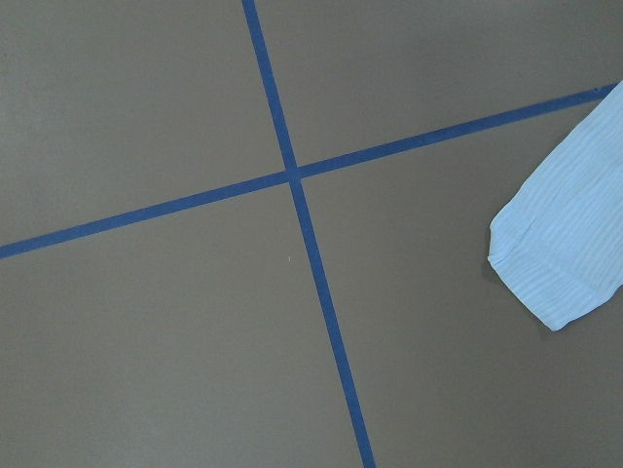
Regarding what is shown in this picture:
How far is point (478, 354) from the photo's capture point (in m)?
0.379

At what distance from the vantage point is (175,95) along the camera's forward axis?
1.247 ft

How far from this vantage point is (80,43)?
14.98 inches

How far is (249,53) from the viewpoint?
0.380 meters

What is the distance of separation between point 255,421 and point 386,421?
11.0cm

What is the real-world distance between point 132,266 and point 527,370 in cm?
34.2

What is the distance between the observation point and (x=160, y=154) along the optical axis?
38.0 cm

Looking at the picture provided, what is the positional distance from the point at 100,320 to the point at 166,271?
0.226 feet

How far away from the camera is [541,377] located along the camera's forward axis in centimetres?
37.9

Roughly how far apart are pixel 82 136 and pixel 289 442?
30.9 cm

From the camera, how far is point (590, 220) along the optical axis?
37.7 cm

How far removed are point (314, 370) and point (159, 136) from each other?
0.235 metres

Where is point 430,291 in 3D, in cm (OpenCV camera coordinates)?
(9.9, 4.5, 38.0)

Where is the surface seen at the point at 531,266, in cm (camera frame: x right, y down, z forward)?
(18.2, 2.5, 37.6)

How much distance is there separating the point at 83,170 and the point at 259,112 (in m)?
0.156

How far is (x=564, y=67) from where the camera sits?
379 mm

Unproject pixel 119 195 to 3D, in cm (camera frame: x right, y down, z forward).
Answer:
(-16.2, -3.5, 38.0)

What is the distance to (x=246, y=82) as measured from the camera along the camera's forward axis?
38.0cm
